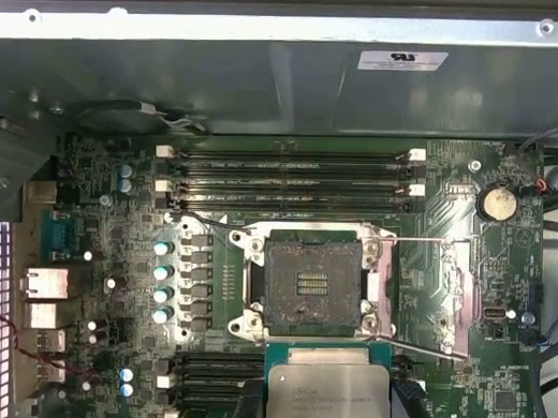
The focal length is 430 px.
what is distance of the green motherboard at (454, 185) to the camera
Close to 260 millimeters.
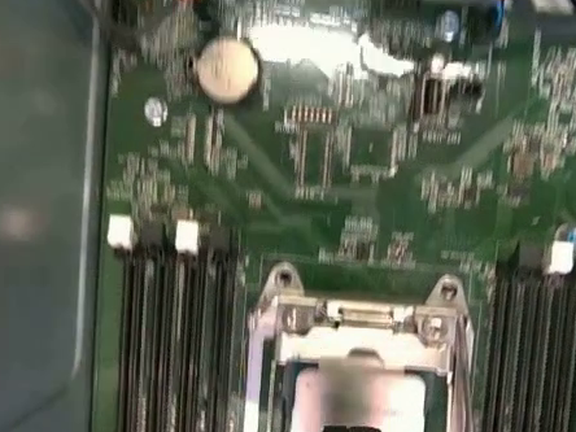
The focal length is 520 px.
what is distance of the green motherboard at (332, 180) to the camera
Close to 176 millimeters.
